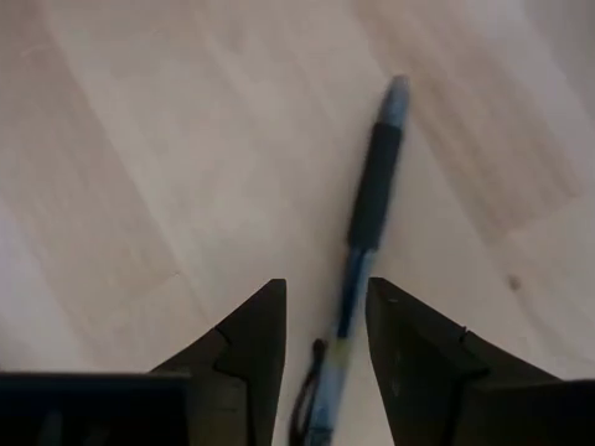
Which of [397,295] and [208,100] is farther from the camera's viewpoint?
[208,100]

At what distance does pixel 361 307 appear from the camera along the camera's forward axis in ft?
0.44

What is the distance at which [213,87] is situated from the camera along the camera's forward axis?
13.9 centimetres

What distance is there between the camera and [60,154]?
0.15 metres

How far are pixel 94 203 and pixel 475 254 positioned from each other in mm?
133

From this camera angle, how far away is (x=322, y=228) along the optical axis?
0.14 m

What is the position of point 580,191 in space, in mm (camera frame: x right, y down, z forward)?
(89, -10, 126)

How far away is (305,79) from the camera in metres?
0.14

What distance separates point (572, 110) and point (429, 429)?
0.11 metres

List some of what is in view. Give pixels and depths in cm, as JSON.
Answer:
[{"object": "black pen", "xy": [373, 186], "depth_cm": 12.6}]

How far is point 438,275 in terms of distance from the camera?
13.1 cm

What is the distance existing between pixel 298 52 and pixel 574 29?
0.09m

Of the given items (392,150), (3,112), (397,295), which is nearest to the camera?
(397,295)

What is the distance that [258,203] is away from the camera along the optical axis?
138mm

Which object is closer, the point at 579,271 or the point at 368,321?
the point at 368,321

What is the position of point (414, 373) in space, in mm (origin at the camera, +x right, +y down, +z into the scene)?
(22, 28, 75)

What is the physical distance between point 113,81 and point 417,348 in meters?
0.13

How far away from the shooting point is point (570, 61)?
12.5cm
